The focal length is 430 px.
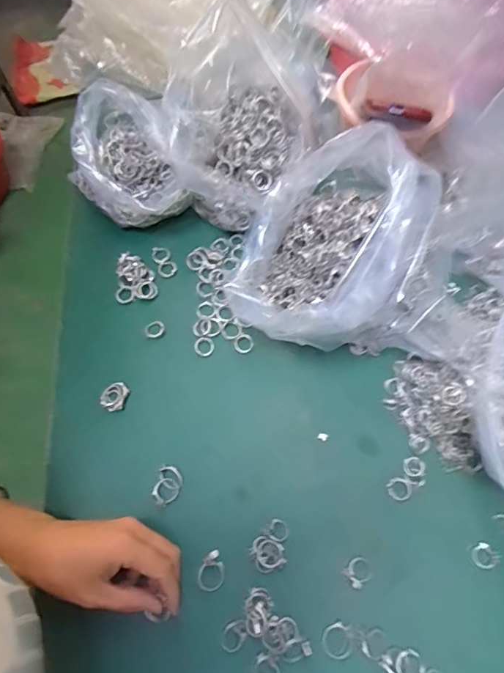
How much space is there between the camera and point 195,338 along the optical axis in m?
0.48

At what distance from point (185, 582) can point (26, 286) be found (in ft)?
4.75

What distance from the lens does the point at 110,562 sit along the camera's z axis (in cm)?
33.3

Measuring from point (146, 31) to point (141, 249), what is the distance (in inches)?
13.67

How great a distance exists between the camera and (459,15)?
54.0cm

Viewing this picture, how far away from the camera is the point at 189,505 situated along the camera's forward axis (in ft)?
1.33

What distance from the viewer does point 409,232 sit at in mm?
329

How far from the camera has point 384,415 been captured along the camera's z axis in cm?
43.9

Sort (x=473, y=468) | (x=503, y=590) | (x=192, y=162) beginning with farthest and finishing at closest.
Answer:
(x=192, y=162), (x=473, y=468), (x=503, y=590)

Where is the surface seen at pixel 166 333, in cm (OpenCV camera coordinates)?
(-9.5, -0.4, 48.1)

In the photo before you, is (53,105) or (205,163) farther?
(53,105)

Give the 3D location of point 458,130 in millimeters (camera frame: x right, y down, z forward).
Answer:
(264, -263, 531)

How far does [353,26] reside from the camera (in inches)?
22.08

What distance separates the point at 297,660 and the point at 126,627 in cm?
14.0

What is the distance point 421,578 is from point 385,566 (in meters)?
0.03

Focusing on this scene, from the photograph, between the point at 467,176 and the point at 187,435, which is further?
the point at 467,176

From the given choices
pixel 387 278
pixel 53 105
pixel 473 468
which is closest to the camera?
pixel 387 278

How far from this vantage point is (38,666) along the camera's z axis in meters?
0.26

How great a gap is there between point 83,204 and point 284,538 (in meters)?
0.49

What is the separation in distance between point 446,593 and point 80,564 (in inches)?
11.90

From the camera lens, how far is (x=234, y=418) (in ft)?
1.46

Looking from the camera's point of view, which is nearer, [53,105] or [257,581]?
[257,581]

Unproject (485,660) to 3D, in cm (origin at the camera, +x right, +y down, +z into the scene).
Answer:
(19.0, 26.3, 35.6)
